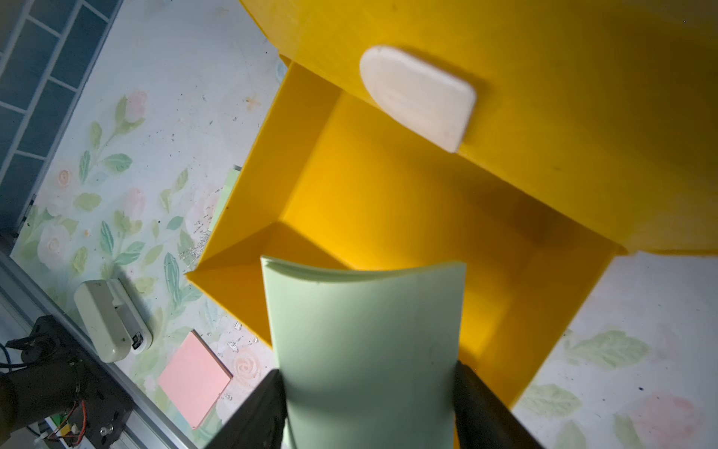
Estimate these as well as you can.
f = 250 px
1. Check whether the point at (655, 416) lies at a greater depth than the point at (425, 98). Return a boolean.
true
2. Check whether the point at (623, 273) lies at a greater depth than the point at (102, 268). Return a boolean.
false
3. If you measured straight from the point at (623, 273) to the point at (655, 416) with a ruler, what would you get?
11.1 cm
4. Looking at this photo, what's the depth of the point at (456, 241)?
17.5 cm
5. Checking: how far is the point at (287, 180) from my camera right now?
19.2 cm
